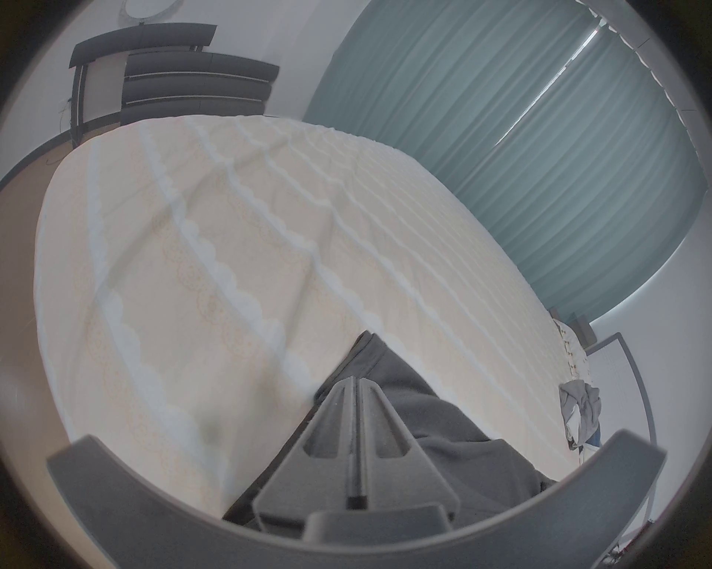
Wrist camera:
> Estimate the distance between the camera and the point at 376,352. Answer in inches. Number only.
5.5
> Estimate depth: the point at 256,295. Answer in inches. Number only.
5.0
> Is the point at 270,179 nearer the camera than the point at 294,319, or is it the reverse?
point at 294,319
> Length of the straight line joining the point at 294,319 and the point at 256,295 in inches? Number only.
1.3
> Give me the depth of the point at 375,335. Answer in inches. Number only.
6.0
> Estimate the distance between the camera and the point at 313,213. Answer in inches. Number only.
8.4
